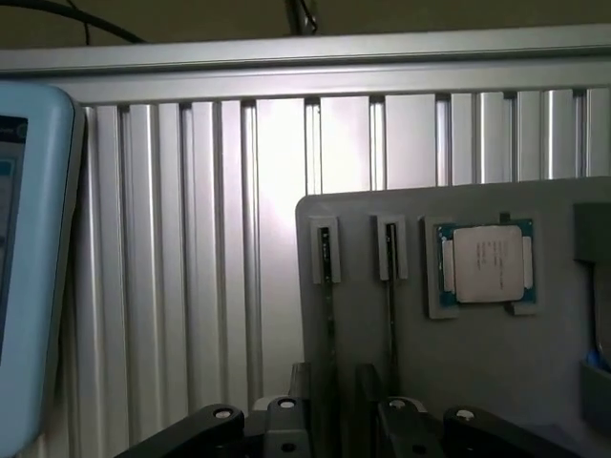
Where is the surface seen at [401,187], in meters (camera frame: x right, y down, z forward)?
(0.058, -0.028, 0.227)

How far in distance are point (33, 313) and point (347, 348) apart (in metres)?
0.178

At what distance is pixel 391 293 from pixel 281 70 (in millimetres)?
152

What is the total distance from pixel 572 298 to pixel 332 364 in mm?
146

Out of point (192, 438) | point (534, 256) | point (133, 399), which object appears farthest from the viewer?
point (133, 399)

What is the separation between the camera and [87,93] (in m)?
0.236

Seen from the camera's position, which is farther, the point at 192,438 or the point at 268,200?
the point at 268,200

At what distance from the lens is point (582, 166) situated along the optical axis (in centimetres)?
22.3

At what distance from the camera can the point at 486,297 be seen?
20.8 cm

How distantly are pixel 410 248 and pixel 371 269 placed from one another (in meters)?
0.026

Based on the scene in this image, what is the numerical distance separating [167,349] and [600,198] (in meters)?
0.276

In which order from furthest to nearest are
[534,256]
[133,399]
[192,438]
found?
[133,399]
[534,256]
[192,438]

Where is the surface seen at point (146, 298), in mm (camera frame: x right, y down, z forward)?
(-101, 41, 238)

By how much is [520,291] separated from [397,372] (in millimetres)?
84

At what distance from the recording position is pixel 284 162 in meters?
0.231

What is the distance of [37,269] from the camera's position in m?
0.204

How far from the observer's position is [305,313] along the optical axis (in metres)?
0.228

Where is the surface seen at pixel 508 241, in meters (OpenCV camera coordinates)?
(0.112, 0.005, 0.206)

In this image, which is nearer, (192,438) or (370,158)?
(192,438)

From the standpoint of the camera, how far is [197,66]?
23.3 cm

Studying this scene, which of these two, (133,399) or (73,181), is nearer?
(73,181)

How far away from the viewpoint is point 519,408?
0.726ft

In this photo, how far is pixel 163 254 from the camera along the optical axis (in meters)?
0.237
